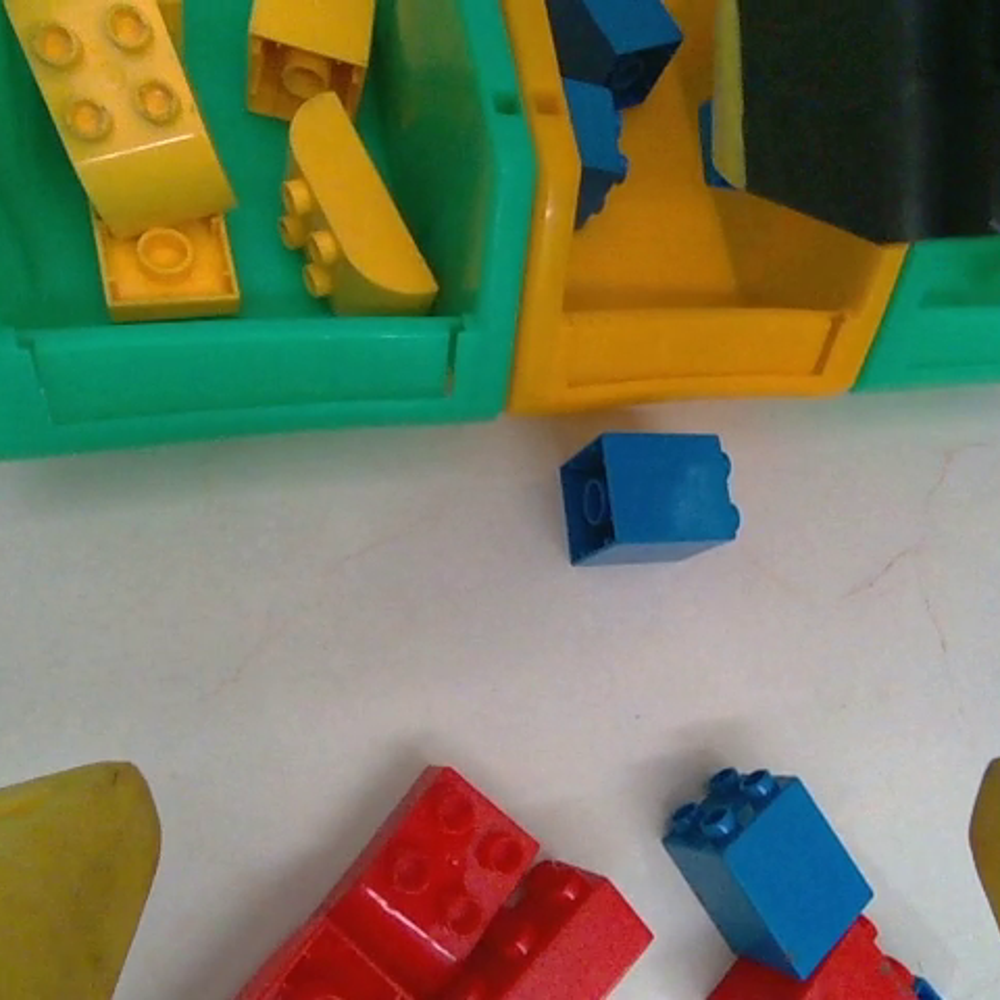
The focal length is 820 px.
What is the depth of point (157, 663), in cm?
19.8
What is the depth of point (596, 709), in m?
0.236
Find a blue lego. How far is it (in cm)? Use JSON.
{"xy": [767, 871], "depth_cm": 20.8}
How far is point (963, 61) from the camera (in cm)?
11.3
